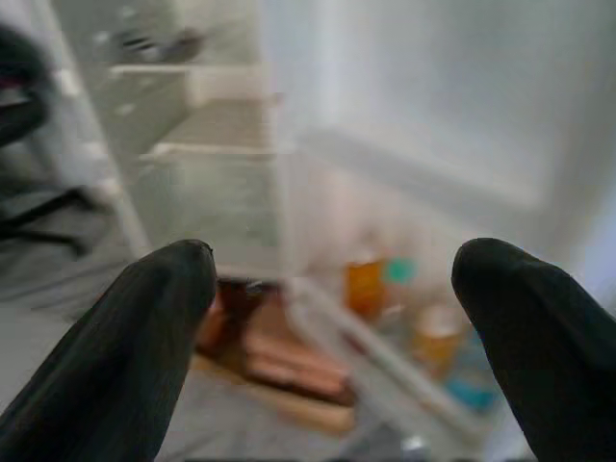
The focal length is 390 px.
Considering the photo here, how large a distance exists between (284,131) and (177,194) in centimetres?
50.7

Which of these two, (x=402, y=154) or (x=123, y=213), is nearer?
(x=402, y=154)

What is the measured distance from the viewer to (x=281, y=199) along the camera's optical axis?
0.528 meters

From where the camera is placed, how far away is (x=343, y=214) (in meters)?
0.564

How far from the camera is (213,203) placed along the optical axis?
0.887 meters

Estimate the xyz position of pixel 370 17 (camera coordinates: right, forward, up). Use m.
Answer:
(0.059, 0.386, 0.211)

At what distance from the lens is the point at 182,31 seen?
33.91 inches

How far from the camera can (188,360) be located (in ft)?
0.285

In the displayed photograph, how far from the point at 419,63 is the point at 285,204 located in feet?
0.813

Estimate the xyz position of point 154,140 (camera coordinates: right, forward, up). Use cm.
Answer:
(-34.1, 85.2, 19.8)

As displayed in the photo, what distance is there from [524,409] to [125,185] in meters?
0.855

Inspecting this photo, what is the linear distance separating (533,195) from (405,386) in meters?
0.290

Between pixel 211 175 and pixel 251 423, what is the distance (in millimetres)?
544

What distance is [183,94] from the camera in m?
0.912

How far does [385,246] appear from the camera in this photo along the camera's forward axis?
0.511 m

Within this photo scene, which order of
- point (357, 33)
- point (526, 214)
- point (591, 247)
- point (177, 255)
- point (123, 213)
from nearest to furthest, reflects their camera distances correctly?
point (177, 255), point (591, 247), point (526, 214), point (357, 33), point (123, 213)

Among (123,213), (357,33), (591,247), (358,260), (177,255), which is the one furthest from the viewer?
(123,213)

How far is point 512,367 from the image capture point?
0.080 metres

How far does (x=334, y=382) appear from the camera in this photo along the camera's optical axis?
2.603 ft

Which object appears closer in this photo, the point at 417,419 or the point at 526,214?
the point at 526,214

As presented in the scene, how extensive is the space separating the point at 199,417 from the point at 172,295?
896mm

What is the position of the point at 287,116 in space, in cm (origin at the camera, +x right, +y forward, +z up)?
(-2.8, 47.0, 13.7)

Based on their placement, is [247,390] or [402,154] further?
[247,390]
